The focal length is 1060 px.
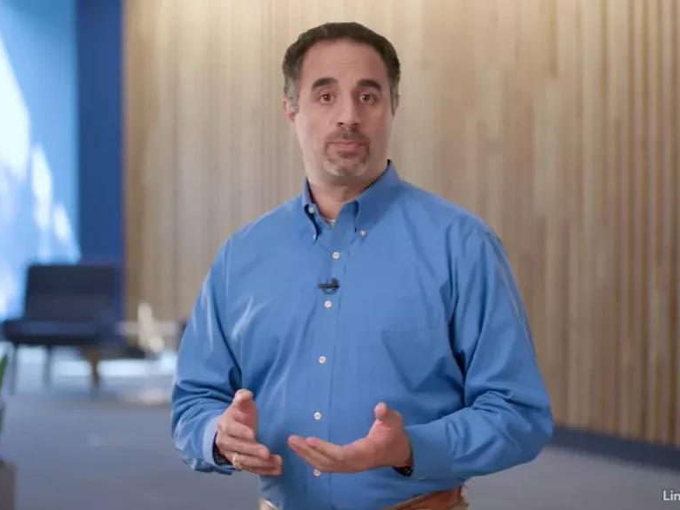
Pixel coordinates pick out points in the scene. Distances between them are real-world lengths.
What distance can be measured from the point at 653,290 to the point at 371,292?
396cm

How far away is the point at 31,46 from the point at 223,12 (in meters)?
2.70

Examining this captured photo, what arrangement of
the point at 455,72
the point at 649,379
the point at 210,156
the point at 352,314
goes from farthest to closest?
the point at 210,156
the point at 455,72
the point at 649,379
the point at 352,314

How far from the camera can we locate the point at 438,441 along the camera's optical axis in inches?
55.7

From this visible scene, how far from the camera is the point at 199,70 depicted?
349 inches

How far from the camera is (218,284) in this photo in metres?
1.66

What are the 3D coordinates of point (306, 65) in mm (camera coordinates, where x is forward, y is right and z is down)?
(1581, -49, -283)

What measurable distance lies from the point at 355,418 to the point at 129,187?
849 centimetres

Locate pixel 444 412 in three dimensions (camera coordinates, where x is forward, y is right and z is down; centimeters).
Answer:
(151, 15, 23)

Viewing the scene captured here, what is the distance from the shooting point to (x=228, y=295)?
1.63 m

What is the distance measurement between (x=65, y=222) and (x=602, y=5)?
21.5ft

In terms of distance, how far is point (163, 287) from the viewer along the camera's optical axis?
30.6 feet

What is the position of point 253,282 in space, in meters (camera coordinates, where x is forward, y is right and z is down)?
(1.60, -0.13, 0.04)

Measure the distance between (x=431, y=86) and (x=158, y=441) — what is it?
2638 millimetres

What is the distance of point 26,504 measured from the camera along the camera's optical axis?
14.8ft

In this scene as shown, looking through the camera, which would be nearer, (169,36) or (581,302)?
(581,302)

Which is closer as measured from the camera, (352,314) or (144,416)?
(352,314)

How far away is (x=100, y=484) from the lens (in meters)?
4.91

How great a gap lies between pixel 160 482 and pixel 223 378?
3.51m

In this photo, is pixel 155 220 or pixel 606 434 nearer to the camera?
pixel 606 434

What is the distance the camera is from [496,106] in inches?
236

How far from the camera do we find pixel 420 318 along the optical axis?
1.49m

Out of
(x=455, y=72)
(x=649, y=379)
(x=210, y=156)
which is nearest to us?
(x=649, y=379)
